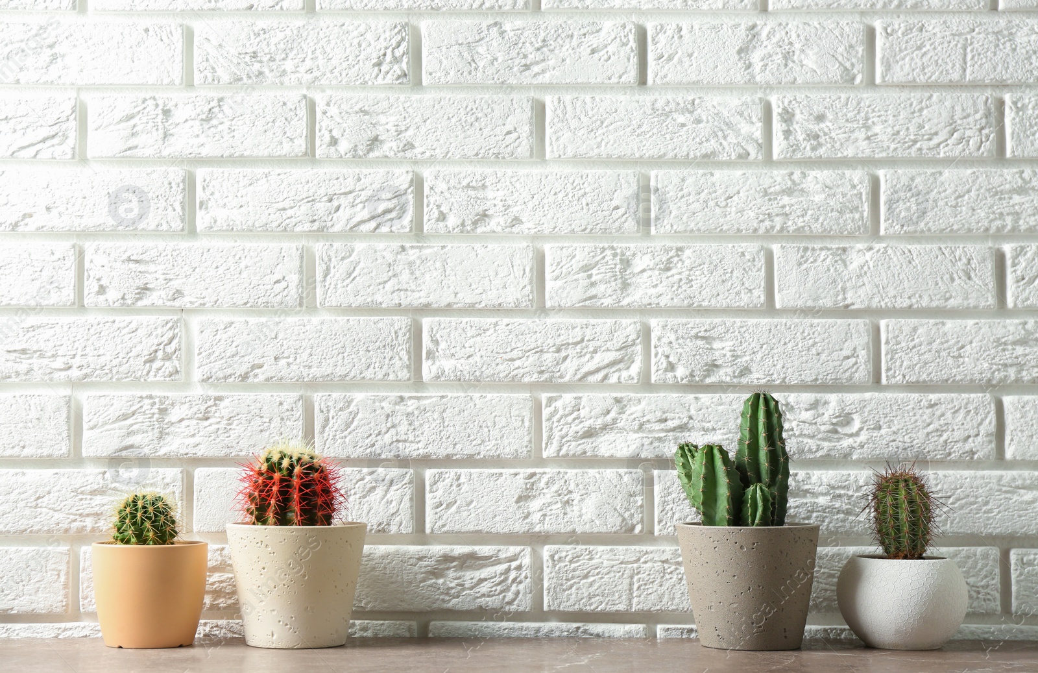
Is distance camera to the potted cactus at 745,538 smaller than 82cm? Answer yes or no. No.
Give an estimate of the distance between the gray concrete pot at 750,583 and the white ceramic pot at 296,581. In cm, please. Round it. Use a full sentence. The segment joining the gray concrete pot at 750,583 and the white ceramic pot at 296,581 has a length of 43cm.
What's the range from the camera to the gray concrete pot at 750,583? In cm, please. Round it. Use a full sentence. Looking through the camera, the gray concrete pot at 750,583 is about 131cm away.
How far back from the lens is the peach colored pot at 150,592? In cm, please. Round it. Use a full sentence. The distance from the camera to the peach colored pot at 150,592 comes out to 133cm.
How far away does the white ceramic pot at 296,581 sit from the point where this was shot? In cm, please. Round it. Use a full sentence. Seen from the camera, the white ceramic pot at 296,581 lies at a depth of 132cm.
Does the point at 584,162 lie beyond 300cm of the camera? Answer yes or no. No.
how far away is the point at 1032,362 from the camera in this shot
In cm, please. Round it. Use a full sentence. Seen from the camera, the point at 1032,362 lies at a depth of 144cm.
